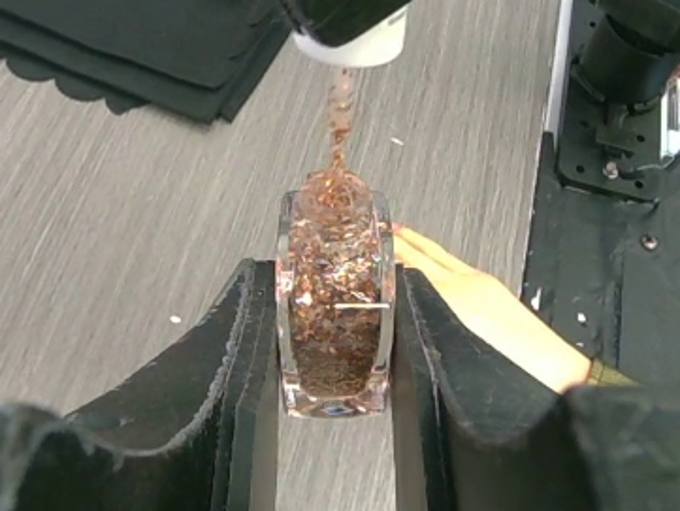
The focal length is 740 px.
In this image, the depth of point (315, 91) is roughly 0.50 m.
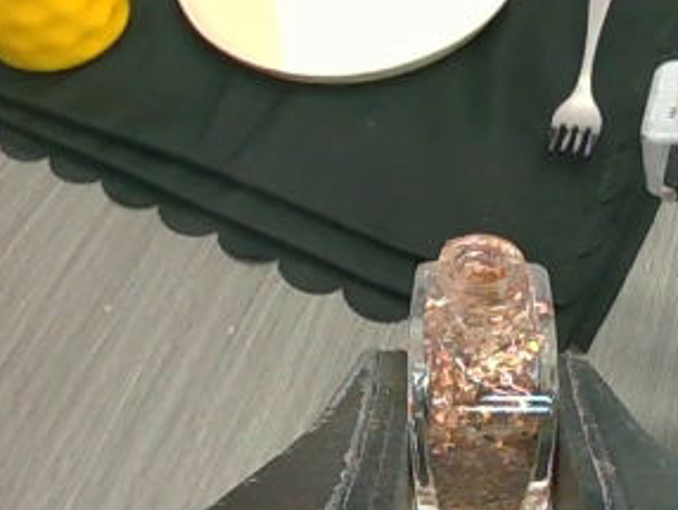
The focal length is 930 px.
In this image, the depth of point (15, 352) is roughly 0.47 m.
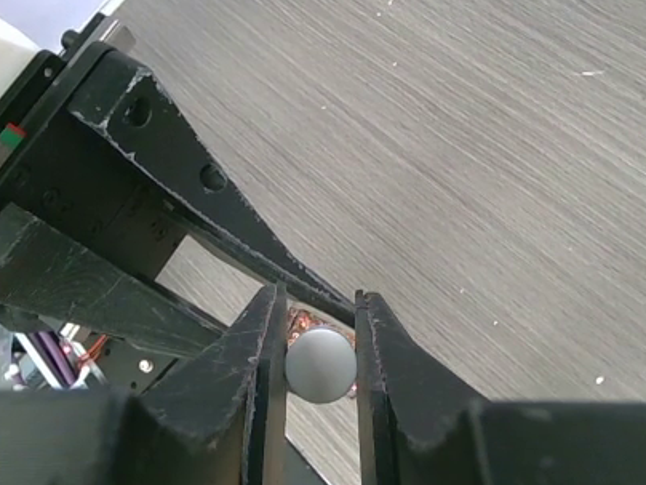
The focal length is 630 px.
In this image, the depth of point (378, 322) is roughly 0.12 m.
